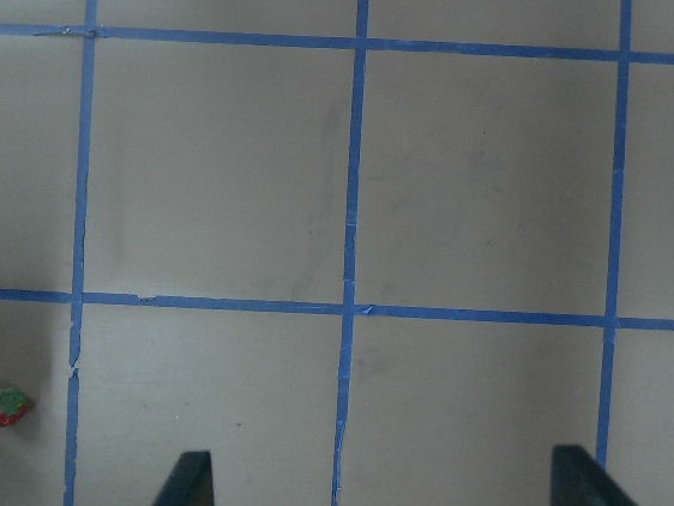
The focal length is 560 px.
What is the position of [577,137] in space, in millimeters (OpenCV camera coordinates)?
(216, -104, 500)

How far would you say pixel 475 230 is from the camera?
1.645ft

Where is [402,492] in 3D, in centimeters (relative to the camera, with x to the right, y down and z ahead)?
(6.0, 21.8, 50.4)

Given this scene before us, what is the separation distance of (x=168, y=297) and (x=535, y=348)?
0.34m

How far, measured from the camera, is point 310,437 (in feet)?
1.65

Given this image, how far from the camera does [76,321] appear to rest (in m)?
0.50

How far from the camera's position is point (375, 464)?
1.653 feet

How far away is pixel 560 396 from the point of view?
0.50 meters

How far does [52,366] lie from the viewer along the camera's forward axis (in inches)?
19.72

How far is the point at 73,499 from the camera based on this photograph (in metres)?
0.50

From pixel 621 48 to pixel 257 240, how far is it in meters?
0.37

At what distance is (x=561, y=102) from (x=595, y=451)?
1.042ft

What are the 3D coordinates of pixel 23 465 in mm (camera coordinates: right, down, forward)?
(-286, 194, 502)

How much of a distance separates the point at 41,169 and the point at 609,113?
512mm

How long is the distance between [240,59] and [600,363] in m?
0.42

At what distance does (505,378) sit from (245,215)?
27.8cm

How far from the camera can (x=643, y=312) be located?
1.648 ft

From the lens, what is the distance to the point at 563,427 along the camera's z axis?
0.50 m
